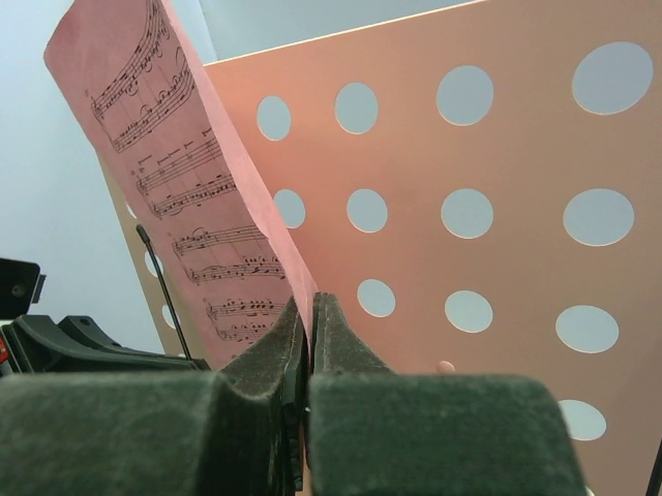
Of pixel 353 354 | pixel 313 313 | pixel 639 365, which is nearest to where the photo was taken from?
pixel 353 354

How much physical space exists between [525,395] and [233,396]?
1.01 inches

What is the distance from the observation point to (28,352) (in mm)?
245

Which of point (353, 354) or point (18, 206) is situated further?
point (18, 206)

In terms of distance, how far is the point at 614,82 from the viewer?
119 millimetres

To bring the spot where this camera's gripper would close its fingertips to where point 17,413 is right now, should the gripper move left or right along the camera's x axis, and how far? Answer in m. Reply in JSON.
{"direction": "left", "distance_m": 0.019}

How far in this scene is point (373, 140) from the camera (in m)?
0.165

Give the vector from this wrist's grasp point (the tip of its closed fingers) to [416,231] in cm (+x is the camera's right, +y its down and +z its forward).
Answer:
(4.0, -2.7, 2.2)

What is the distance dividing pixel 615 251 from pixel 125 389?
15.3cm

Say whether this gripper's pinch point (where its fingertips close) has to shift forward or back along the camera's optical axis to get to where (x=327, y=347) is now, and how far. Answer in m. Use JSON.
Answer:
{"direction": "back", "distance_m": 0.058}

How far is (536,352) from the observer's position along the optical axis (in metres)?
0.163

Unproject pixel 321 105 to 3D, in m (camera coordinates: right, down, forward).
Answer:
(-0.006, -0.061, 0.171)

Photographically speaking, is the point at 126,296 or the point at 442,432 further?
the point at 126,296

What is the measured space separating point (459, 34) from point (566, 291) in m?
0.099

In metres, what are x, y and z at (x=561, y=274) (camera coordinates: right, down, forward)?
(0.083, 0.009, 0.147)

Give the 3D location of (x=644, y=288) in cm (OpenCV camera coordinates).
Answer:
(10.5, 1.3, 13.5)

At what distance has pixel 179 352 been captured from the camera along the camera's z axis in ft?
1.024

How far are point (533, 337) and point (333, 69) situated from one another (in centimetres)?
13.4

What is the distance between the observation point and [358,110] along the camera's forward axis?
16.3cm

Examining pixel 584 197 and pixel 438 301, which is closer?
pixel 584 197

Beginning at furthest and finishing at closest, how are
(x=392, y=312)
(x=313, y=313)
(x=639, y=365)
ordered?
(x=392, y=312)
(x=639, y=365)
(x=313, y=313)

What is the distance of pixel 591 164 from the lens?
0.427 ft

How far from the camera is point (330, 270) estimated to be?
20.1 centimetres

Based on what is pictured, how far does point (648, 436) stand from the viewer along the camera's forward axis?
152 millimetres

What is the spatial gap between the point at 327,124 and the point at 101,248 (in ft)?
2.243

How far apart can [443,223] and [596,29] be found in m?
0.078

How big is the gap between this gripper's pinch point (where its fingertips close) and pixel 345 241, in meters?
0.049
